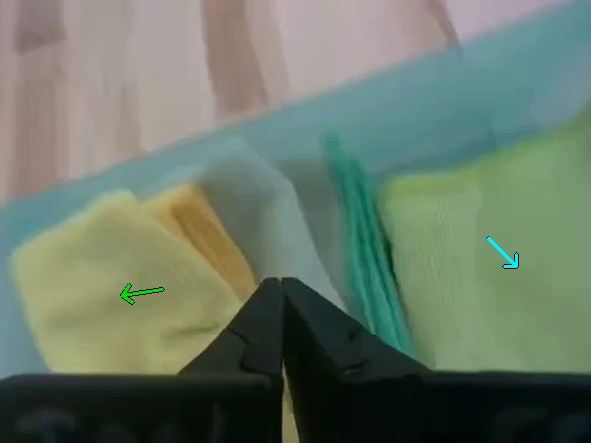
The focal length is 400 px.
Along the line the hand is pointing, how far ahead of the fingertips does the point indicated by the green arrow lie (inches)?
Approximately 1.8 in
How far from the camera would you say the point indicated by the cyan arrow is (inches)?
Approximately 6.4 in
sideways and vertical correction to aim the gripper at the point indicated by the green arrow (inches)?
Left by 2.3 in, down by 1.1 in
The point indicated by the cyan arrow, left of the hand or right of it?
Right
